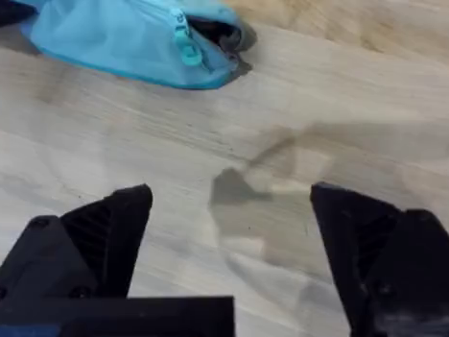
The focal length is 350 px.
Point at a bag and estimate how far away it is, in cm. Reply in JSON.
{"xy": [165, 42], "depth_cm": 29.3}
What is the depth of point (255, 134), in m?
0.349
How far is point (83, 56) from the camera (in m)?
0.332
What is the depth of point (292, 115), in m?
0.342
